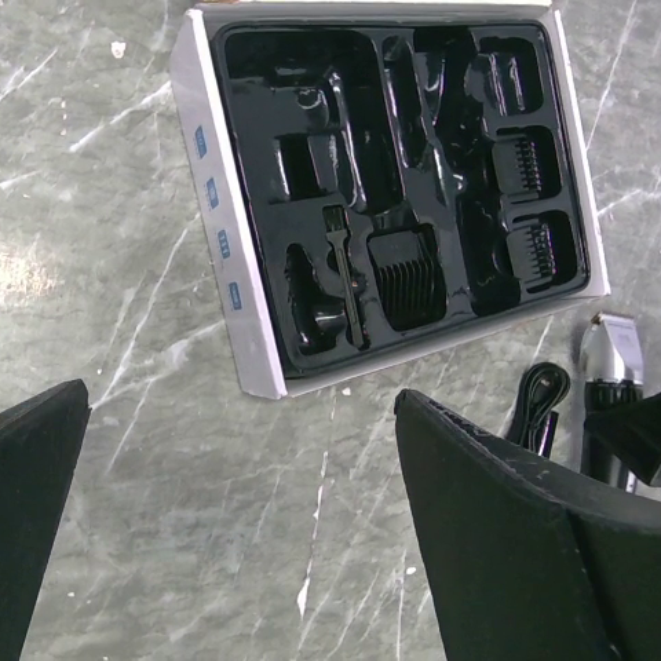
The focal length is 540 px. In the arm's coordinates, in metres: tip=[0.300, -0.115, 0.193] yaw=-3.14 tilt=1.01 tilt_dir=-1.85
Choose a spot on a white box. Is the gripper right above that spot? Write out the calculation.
White box: pixel (194, 79)
Spot straight below the gripper: (124, 382)
Offset right in the picture ≈ 0.021 m
Offset up in the picture ≈ 0.162 m
Picture right, in the arm's axes = (cos(yaw), sin(yaw)) = (cos(-3.14), sin(-3.14)) = (-1.000, -0.002)
Picture up, in the arm's axes = (-sin(yaw), cos(yaw)) = (0.002, -1.000)
Move = offset right × picture right + offset up × picture up = 0.021 × (-1.000, -0.002) + 0.162 × (0.002, -1.000) = (-0.021, -0.162) m
Goal = tip + move = (0.300, -0.115) + (-0.021, -0.162) = (0.279, -0.277) m
Distance to move = √((-0.021)² + (-0.162)²) = 0.163 m
Lined up (within 0.02 m)? 0.163 ≥ 0.02, so no
